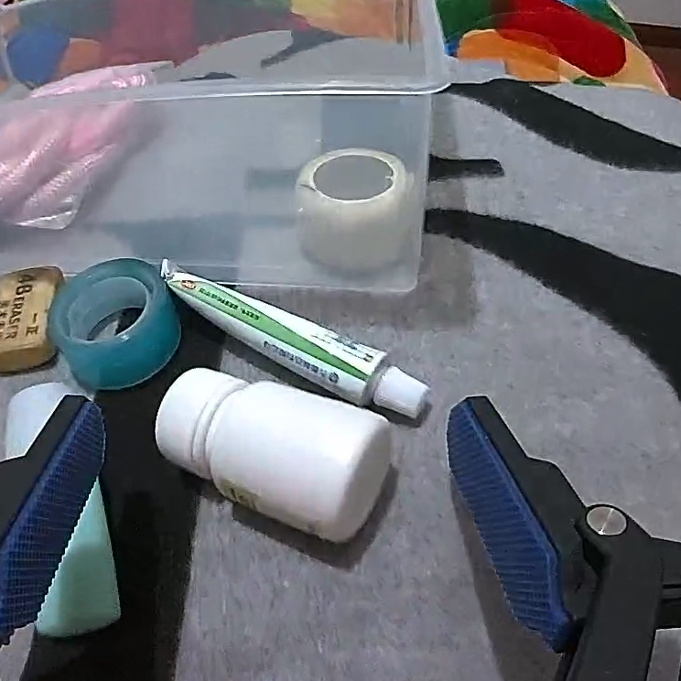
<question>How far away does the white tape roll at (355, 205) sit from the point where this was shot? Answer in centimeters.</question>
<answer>15.2 cm</answer>
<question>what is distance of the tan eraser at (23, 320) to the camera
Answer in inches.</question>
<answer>6.8 in</answer>
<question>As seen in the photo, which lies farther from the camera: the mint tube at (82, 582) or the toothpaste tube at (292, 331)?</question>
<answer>The toothpaste tube</answer>
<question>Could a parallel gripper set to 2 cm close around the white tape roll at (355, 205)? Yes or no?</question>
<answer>No</answer>
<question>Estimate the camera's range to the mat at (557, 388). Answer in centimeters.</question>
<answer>13.5 cm</answer>
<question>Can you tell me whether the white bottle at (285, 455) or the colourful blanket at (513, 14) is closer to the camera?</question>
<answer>The white bottle</answer>
